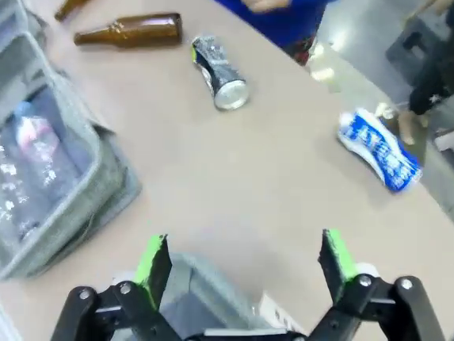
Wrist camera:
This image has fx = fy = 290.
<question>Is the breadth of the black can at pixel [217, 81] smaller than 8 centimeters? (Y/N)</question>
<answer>Y.</answer>
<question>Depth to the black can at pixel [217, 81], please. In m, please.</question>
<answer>0.374 meters.</answer>
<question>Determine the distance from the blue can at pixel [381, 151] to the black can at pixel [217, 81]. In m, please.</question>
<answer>0.241 meters.</answer>
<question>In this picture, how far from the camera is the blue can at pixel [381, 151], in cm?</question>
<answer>35.3 centimeters.</answer>
